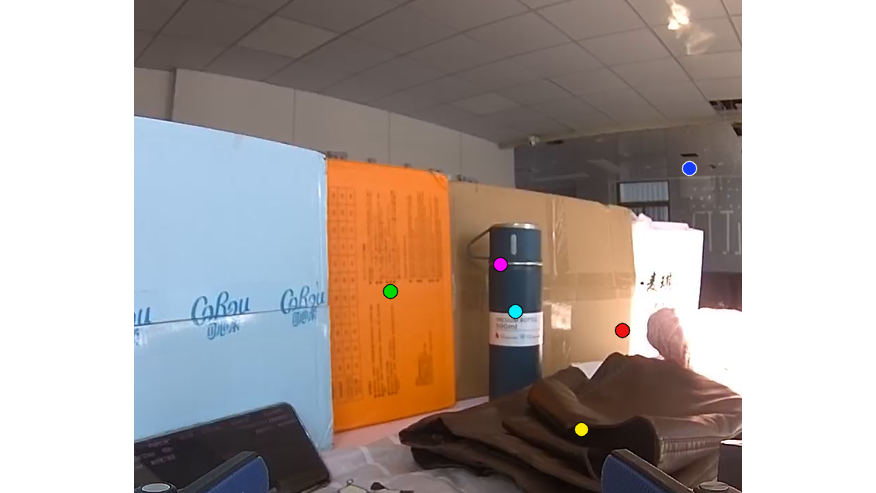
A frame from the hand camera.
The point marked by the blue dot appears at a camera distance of 555.0cm.
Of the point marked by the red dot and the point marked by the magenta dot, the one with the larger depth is the point marked by the red dot.
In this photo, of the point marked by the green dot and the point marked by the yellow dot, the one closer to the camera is the point marked by the yellow dot.
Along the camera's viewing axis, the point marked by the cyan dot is 58.0cm out.
